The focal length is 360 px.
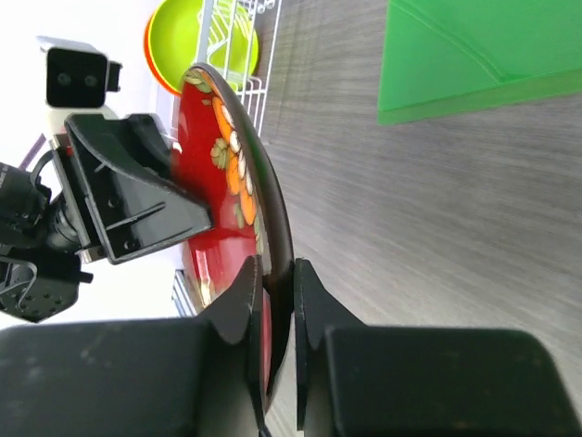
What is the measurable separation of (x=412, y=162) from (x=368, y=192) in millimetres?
51

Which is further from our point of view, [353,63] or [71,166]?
[353,63]

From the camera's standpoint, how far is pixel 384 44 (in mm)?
301

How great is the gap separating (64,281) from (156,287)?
590mm

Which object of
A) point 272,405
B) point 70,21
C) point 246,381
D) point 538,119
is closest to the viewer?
point 246,381

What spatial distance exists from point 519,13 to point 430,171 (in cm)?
10.2

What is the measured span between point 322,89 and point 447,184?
190 millimetres

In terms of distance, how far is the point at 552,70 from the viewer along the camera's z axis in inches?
7.41

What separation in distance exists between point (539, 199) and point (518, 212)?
1.2 cm

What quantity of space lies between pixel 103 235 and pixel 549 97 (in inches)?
10.57

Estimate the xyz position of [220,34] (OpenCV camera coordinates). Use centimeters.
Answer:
(-9.8, -25.5, 50.1)

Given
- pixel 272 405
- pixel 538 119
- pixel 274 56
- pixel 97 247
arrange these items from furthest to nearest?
pixel 274 56 > pixel 272 405 > pixel 97 247 > pixel 538 119

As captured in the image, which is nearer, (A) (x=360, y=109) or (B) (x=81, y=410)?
(B) (x=81, y=410)

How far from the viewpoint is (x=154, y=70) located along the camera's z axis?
0.522 metres

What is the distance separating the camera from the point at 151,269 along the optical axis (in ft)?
2.815

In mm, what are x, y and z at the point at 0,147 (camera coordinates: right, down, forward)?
(-516, -127, 637)

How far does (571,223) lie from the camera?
177 mm

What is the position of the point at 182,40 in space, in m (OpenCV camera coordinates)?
(-0.152, -0.248, 0.504)

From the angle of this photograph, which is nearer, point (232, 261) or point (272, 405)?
point (232, 261)

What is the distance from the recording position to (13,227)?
0.889 feet

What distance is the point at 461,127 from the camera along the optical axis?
234 mm

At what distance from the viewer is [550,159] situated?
187 mm

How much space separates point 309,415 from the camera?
6.7 cm
